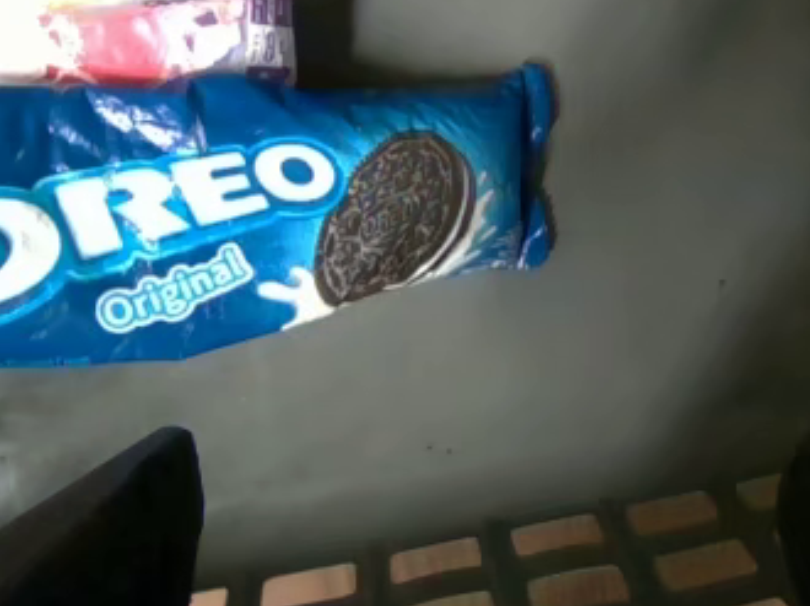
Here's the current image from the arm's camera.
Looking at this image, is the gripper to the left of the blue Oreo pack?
no
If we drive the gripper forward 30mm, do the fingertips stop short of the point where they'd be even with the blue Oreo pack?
yes
